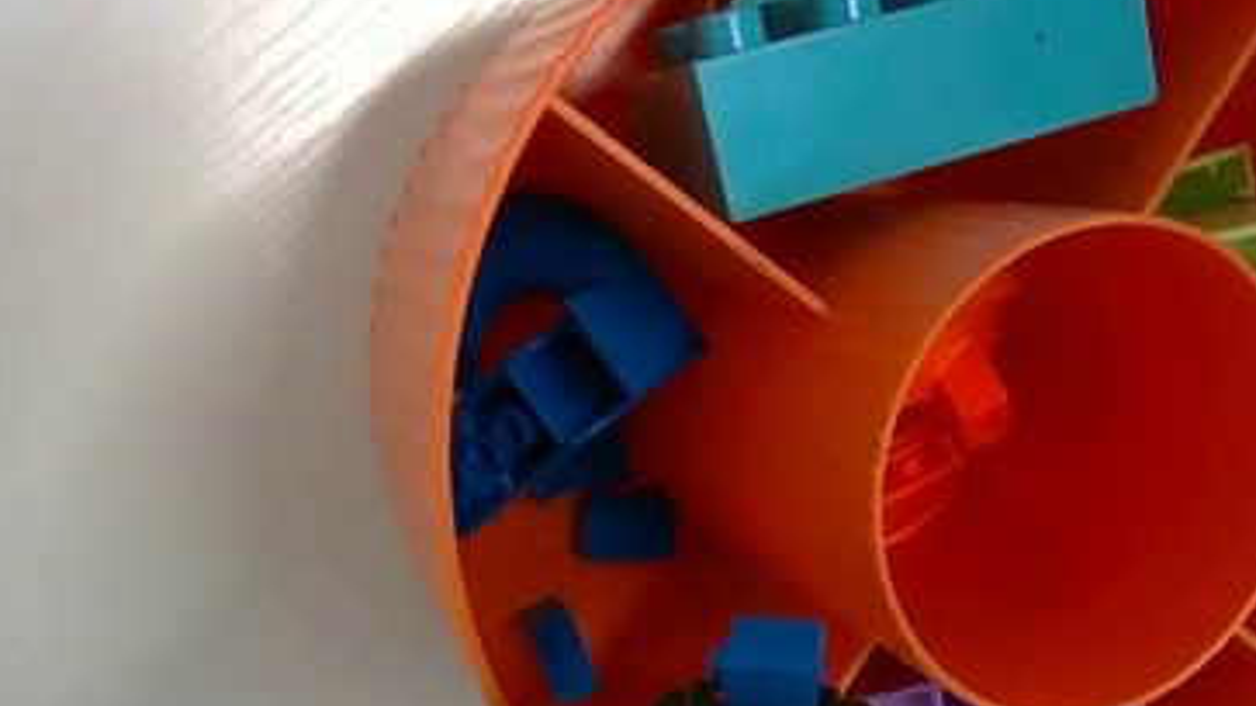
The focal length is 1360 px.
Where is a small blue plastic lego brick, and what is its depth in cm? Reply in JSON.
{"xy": [548, 624], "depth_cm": 22.4}
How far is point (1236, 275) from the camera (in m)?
0.162
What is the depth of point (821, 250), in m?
0.175
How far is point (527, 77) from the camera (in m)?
0.151
